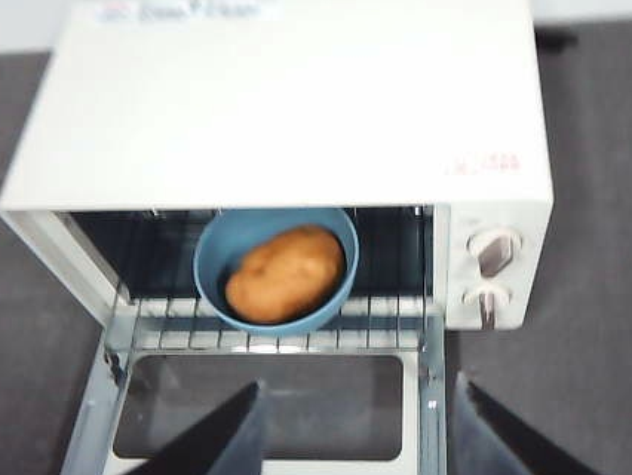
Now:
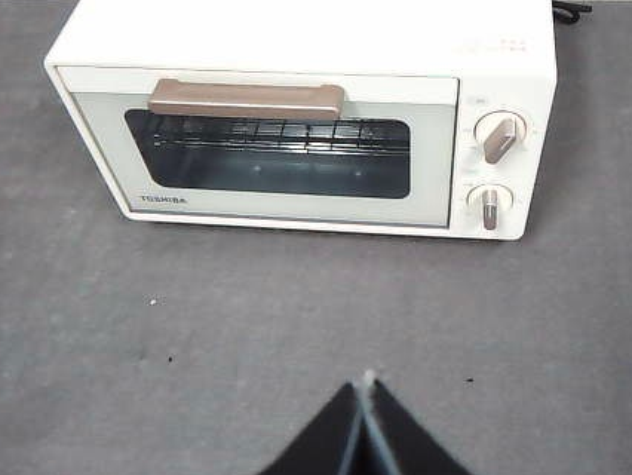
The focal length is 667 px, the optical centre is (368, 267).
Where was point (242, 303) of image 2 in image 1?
hidden
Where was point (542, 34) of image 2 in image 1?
[533, 144]
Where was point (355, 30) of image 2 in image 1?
[333, 151]
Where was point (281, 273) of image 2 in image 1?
[272, 373]
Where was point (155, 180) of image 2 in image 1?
[131, 292]
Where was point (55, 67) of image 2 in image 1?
[10, 214]
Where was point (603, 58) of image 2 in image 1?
[593, 93]
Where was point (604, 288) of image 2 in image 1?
[609, 369]
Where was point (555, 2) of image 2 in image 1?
[539, 34]
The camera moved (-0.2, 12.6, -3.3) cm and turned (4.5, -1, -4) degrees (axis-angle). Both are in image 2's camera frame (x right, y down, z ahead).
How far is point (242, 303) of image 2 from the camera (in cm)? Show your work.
In image 1: hidden, so can't triangulate
Depth by eye ≈ 58.7 cm
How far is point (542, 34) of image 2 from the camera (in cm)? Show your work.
In image 1: (533, 144)
Lens distortion: small
Without the rotation = (533, 144) rotated by (-4.5, 1, 4) degrees = (550, 209)
Disparity in y = 209 - 34 = 175 px
Pixels from centre = 209 - 267 = -58 px
Depth = (focal length · move down - pixels from centre · move ahead) / disparity = (667 · 12.6 - (-58) · (-3.3)) / 175 = (8404.2 - 191.4) / 175 = 8212.8 / 175 = 46.9 cm
